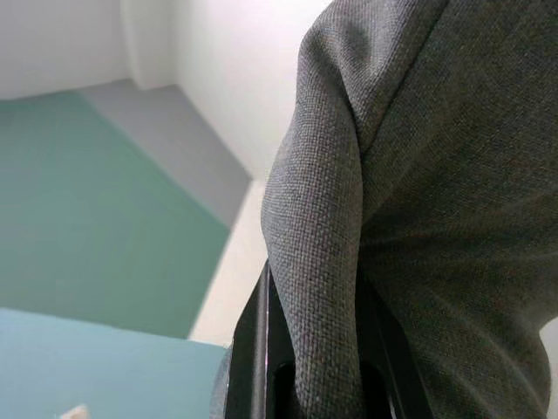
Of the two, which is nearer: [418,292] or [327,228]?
[327,228]

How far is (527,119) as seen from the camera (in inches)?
3.05

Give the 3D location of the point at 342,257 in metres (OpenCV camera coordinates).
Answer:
(0.012, 0.009, 0.066)

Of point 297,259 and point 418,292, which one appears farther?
point 418,292

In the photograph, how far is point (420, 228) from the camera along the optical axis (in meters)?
0.09

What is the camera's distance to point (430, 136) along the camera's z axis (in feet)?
0.25

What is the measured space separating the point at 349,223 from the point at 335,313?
17mm

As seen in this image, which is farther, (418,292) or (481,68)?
(418,292)

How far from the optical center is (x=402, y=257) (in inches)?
3.75

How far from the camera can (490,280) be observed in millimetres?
96

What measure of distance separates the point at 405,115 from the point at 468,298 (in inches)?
2.16

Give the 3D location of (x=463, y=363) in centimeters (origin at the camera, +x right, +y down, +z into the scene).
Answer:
(4.9, 4.2, 9.4)

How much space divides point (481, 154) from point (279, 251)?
4.9 centimetres

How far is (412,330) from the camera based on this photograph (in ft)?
0.31

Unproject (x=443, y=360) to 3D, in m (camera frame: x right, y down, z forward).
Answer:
(0.043, 0.040, 0.092)

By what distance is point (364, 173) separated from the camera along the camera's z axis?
8.0cm

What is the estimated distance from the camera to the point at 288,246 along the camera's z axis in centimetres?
6.7

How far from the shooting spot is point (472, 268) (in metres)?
0.09

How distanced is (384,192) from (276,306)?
3.6 cm

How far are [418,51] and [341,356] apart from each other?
6.3cm
